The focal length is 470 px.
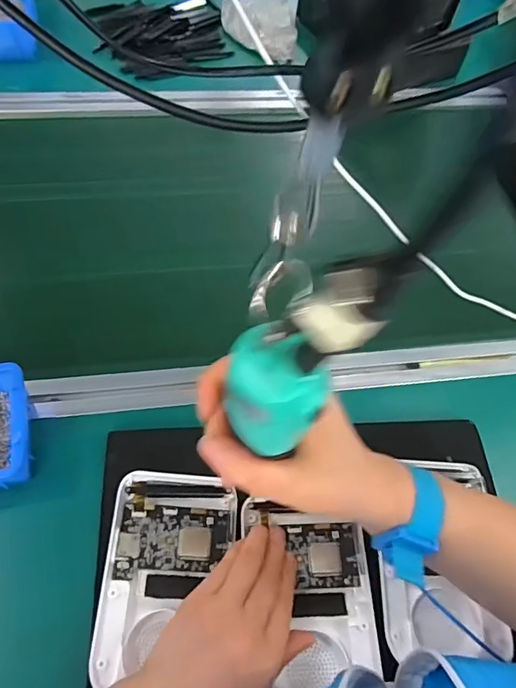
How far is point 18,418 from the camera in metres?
0.36

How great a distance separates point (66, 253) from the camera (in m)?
0.72

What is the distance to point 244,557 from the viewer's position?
1.087 ft

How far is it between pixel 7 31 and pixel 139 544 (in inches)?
30.84

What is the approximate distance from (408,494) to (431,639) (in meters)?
0.17

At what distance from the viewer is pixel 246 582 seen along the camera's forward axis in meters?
0.32

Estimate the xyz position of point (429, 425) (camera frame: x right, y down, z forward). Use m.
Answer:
(0.169, 0.082, 0.468)

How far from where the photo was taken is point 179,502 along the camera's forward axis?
377mm

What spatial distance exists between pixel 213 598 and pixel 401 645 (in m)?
0.15

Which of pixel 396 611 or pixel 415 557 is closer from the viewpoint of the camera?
pixel 415 557

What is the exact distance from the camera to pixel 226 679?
274mm

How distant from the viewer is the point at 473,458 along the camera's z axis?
1.450 ft

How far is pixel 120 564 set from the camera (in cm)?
34.6

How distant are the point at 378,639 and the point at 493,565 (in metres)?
0.11

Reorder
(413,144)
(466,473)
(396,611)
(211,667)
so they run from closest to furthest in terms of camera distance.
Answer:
(211,667)
(396,611)
(466,473)
(413,144)

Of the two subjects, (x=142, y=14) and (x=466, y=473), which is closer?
(x=466, y=473)

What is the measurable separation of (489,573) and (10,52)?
0.91 metres

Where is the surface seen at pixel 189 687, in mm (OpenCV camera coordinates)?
(-41, 206, 271)

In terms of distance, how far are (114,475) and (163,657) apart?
0.495ft

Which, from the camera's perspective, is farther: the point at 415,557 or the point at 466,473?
the point at 466,473

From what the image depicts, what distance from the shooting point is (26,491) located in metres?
0.41

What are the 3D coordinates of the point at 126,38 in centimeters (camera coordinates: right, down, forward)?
(-19.7, -45.5, 71.1)

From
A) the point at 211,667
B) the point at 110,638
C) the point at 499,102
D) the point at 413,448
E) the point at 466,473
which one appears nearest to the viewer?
the point at 211,667
